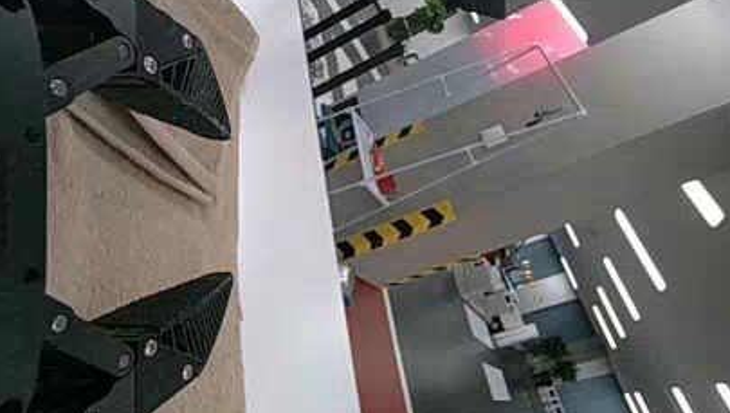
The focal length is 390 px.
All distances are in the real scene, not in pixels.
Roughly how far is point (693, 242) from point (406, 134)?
3451 millimetres

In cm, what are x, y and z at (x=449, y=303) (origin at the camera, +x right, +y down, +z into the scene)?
(118.7, 136.3, 545.7)

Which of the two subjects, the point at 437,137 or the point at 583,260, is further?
the point at 583,260

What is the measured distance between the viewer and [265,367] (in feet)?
1.053

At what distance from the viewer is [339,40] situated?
7.994 ft

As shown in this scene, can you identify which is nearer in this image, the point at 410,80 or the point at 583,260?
the point at 410,80

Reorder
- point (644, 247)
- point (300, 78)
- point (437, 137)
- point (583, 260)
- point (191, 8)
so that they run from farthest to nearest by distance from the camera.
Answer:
point (583, 260)
point (644, 247)
point (437, 137)
point (300, 78)
point (191, 8)

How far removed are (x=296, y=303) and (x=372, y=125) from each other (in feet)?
7.627

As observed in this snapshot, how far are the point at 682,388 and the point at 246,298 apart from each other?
830.1cm

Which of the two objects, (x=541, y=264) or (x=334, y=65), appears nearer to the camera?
(x=334, y=65)

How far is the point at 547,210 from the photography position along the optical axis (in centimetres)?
235.2

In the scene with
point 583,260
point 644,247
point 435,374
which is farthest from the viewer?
point 583,260

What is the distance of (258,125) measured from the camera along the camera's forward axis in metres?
0.464

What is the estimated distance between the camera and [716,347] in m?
4.302

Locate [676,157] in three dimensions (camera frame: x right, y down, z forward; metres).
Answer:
(1.707, -0.266, 2.082)

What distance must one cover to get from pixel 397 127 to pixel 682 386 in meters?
6.908

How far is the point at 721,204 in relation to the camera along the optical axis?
3.099 meters

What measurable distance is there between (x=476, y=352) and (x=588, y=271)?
554.4cm

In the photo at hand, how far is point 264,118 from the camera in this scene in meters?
0.484

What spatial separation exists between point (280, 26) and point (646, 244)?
6.102m

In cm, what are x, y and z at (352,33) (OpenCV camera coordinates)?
(-7.7, -107.5, 241.8)

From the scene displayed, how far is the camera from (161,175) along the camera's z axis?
0.282 m

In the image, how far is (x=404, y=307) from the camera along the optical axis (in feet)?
11.702
